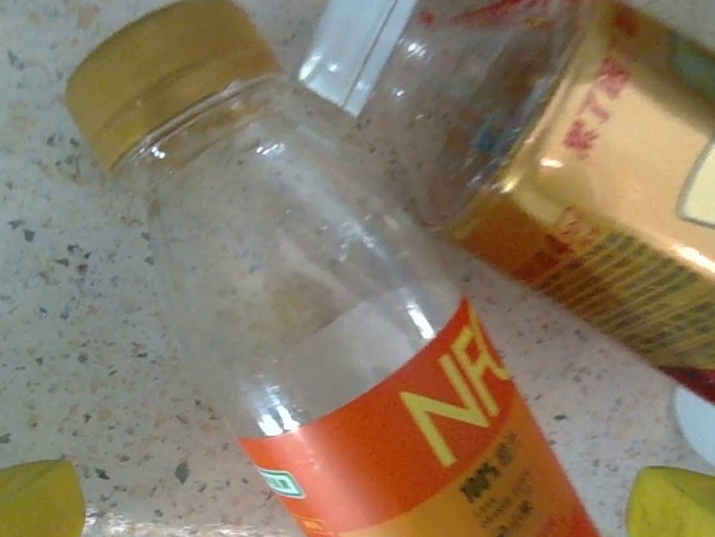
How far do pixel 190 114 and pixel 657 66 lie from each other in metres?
0.089

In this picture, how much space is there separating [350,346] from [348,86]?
58 millimetres

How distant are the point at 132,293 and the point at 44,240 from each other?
0.022 meters

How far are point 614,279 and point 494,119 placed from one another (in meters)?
0.043

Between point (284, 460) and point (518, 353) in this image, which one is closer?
point (284, 460)

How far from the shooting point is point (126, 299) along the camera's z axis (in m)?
0.129

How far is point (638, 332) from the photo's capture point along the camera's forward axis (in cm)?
13.0

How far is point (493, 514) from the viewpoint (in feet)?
0.330

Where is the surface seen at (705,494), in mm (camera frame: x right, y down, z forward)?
(49, 32, 77)

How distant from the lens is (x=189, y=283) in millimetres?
109

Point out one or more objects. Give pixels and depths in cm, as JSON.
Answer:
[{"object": "gold-labelled bottle", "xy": [617, 219], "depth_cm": 11.0}, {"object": "orange-labelled bottle", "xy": [388, 432], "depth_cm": 9.7}]

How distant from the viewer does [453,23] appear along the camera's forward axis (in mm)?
125

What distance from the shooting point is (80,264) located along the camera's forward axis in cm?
12.5

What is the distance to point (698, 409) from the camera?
200 mm

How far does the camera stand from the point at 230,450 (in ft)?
0.459

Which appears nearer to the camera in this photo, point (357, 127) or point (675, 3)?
point (357, 127)

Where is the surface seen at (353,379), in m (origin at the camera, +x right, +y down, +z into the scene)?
(-0.001, 0.020, 0.098)

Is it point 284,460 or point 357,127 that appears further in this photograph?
point 357,127
